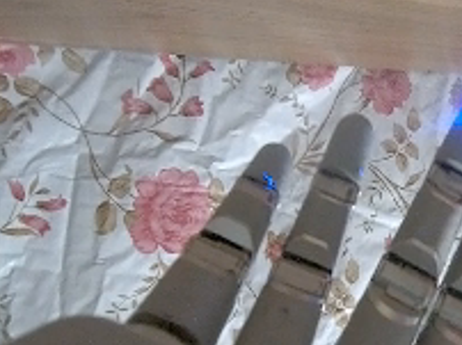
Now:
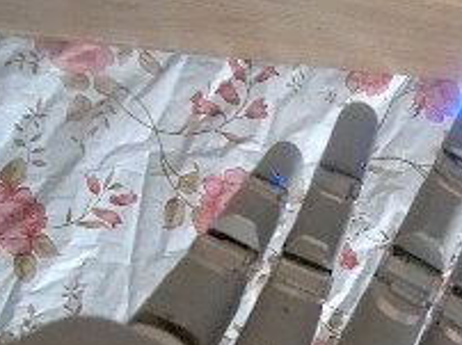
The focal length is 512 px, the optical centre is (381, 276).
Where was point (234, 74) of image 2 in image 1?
[166, 70]
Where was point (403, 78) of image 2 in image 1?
[349, 70]
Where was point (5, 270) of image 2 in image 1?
out of view
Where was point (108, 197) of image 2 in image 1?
[35, 203]
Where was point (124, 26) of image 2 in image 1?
[45, 24]
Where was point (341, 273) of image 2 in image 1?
hidden
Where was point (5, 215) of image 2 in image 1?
out of view
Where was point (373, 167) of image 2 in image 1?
hidden
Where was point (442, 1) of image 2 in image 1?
out of view
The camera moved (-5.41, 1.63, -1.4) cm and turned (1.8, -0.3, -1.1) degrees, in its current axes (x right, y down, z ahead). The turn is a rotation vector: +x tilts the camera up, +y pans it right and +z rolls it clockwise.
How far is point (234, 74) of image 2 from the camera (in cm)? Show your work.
Match in image 1: (166, 70)
Lens distortion: small, but non-square pixels can throw off triangulation
Depth ~ 52.3 cm
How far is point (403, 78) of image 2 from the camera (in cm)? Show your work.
Match in image 1: (349, 70)
Lens distortion: small, but non-square pixels can throw off triangulation
Depth ~ 59.2 cm
